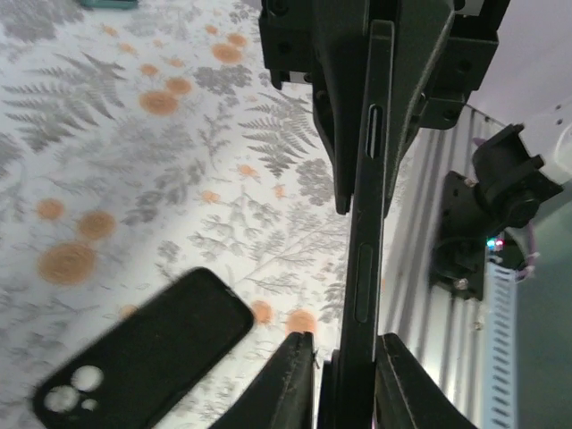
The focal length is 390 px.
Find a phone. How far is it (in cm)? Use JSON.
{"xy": [121, 384], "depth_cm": 27.8}
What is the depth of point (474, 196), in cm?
45.9
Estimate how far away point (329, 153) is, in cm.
16.4
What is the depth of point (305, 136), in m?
0.51
